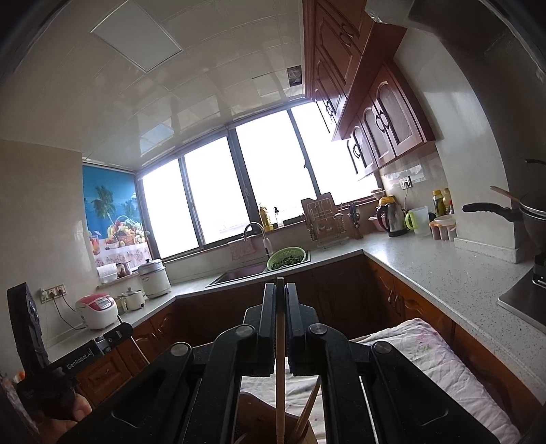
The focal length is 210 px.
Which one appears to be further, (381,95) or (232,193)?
(232,193)

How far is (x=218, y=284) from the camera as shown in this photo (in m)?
1.484

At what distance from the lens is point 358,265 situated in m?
1.251

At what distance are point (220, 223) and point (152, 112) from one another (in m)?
1.331

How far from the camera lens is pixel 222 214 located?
85.52 inches

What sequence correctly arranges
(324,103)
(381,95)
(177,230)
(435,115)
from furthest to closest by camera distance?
(177,230) > (324,103) > (381,95) > (435,115)

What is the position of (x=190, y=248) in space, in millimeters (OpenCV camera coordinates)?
(-983, 161, 2241)

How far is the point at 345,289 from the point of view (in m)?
1.281

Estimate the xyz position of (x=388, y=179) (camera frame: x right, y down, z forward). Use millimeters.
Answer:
(1034, -517, 1724)

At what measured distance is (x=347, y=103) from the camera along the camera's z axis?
1050 mm

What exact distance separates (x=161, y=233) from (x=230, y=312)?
149.1 centimetres

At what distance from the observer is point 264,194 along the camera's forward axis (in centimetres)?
208.6

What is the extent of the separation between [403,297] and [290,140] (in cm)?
182.4

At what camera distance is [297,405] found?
0.325 metres

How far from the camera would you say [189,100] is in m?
1.391

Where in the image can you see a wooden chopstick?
(280,369)

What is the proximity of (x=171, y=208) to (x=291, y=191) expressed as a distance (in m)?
1.396

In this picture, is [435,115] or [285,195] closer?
[435,115]
